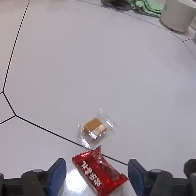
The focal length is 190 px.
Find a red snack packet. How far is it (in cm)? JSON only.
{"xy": [100, 174], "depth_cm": 18.2}
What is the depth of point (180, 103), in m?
0.280
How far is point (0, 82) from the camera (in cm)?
24.2
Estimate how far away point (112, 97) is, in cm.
26.0
